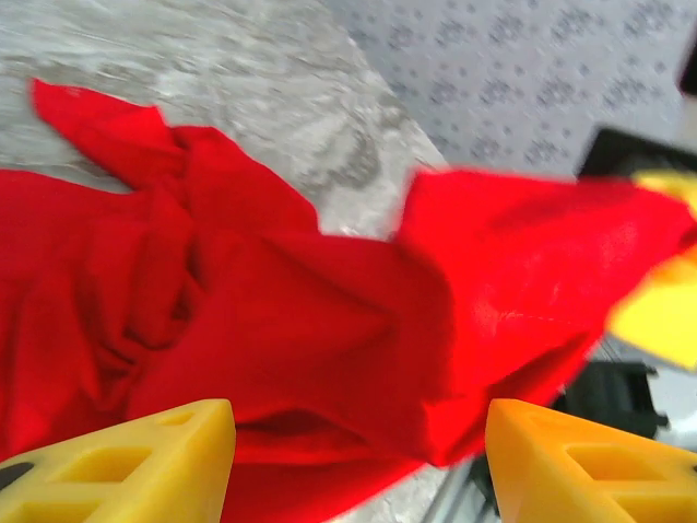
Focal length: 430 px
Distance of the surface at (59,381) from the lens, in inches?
approximately 9.2 inches
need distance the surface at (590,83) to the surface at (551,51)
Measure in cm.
approximately 7.0 centimetres
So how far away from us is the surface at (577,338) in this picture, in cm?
approximately 10.5 centimetres
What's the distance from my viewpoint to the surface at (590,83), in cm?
approximately 57.6 centimetres
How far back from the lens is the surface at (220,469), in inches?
approximately 3.4 inches
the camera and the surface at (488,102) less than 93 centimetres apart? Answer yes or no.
yes
